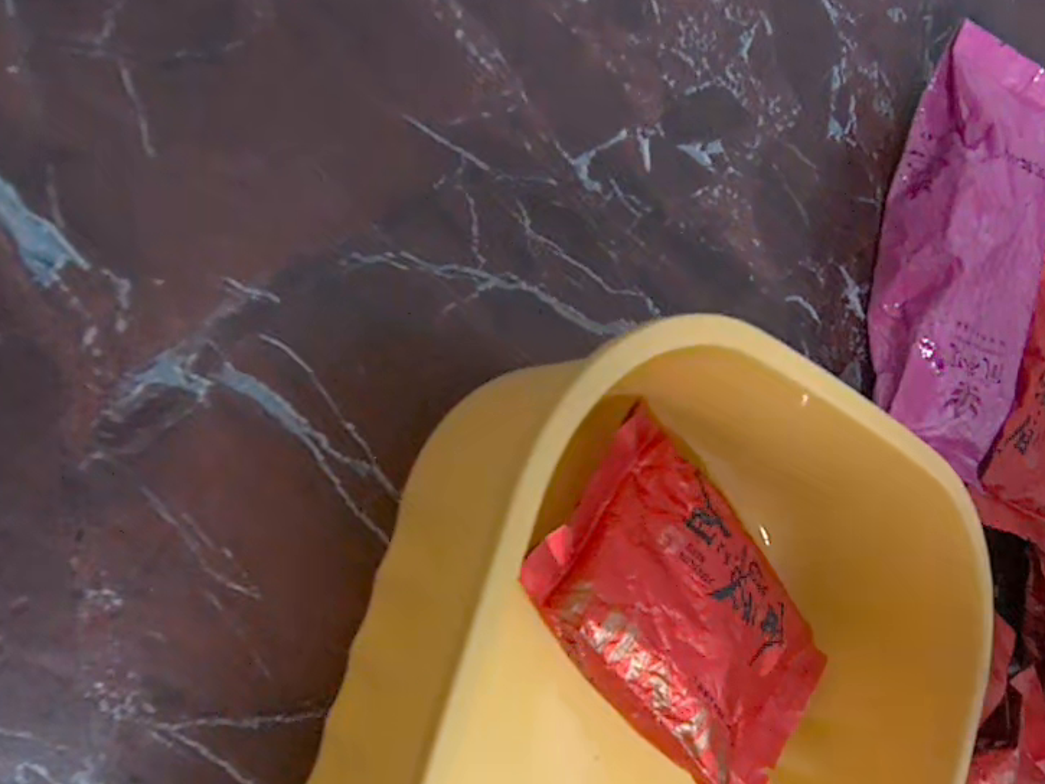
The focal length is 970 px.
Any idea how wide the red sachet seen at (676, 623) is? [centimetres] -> 5.4
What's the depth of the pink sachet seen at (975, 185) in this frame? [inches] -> 12.0
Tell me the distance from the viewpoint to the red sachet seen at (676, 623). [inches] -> 9.2
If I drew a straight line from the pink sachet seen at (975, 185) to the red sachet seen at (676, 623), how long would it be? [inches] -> 6.7
